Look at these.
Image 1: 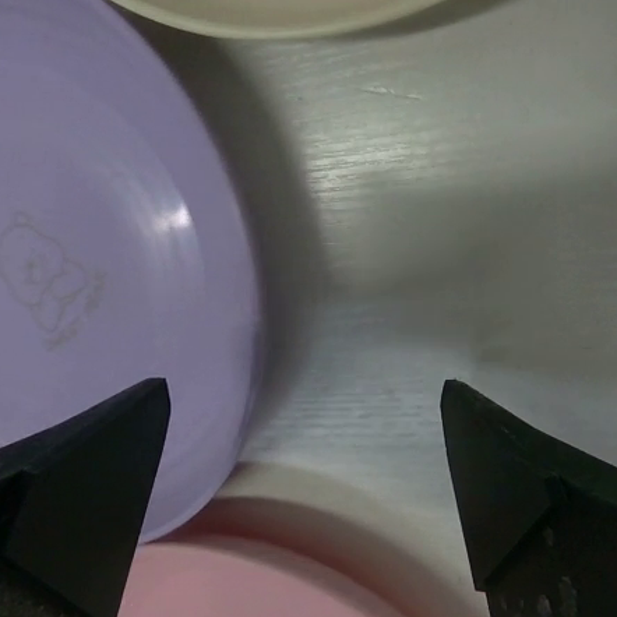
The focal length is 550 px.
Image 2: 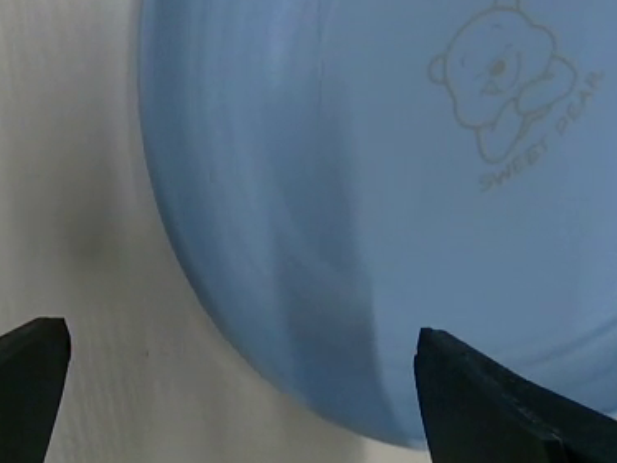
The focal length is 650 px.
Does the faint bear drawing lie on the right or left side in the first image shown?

Left.

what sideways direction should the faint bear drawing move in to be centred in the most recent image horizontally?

Left.

